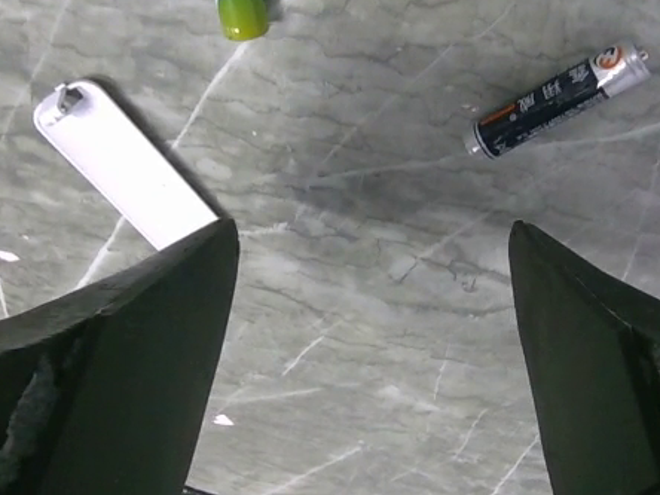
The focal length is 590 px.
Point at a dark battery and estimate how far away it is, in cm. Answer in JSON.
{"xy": [607, 75], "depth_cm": 12.1}
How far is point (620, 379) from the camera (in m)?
0.076
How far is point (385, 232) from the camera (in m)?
0.167
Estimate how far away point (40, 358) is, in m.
0.068
